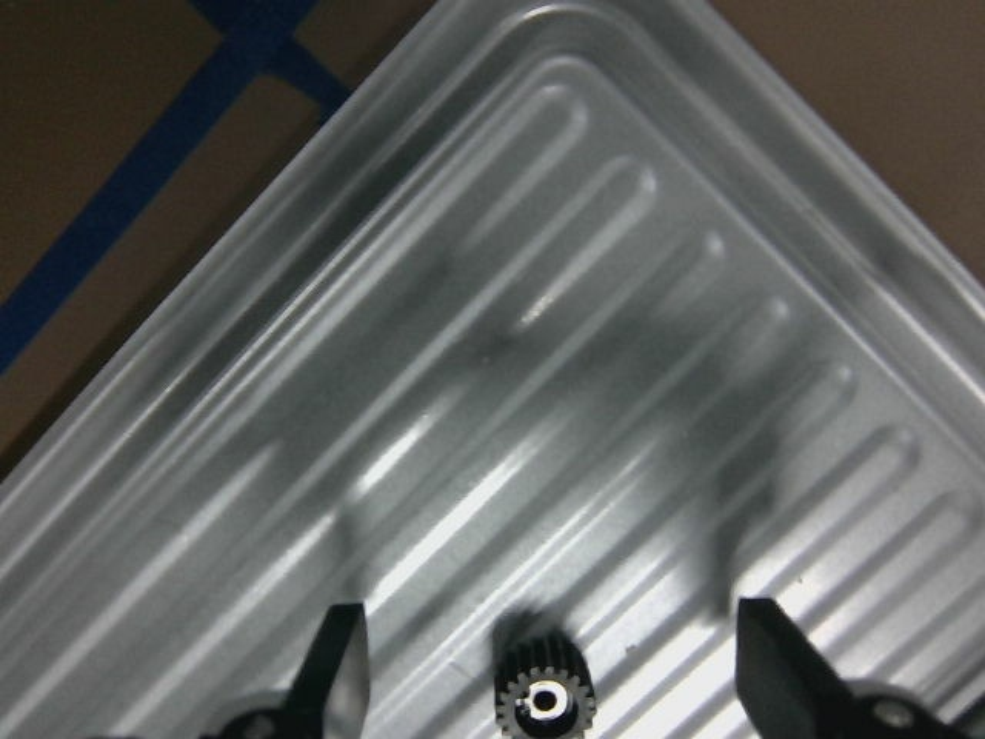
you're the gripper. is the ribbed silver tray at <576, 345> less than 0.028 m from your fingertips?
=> no
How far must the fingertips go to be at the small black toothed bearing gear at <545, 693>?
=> 1.3 cm
